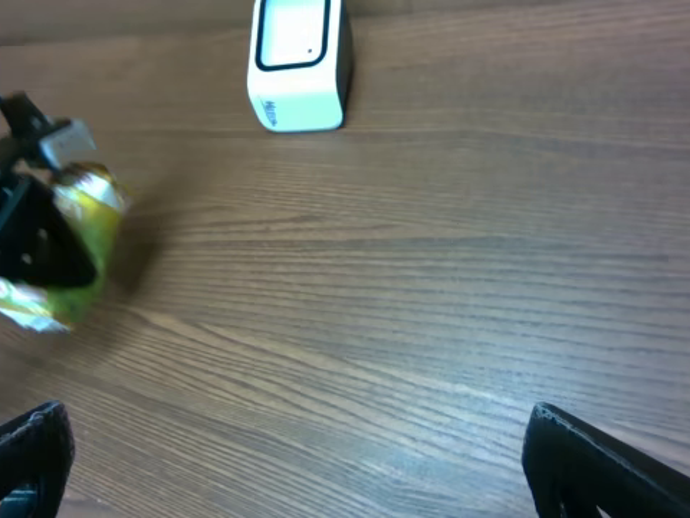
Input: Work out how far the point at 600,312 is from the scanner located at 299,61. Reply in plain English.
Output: About 319 mm, straight-line.
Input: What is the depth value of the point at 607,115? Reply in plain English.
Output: 402 mm from the camera.
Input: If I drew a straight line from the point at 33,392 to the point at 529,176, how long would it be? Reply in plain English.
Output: I'd say 493 mm.
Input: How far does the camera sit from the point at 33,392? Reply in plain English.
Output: Roughly 423 mm from the viewpoint.
